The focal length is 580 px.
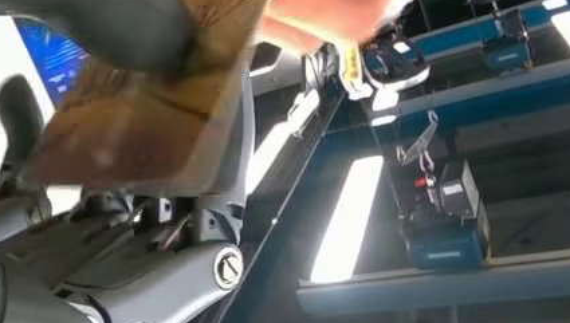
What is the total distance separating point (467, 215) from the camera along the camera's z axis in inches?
89.02

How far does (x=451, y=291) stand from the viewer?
2.41m

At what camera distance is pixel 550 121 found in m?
3.86

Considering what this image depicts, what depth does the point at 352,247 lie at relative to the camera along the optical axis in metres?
2.83

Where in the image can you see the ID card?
(149, 126)
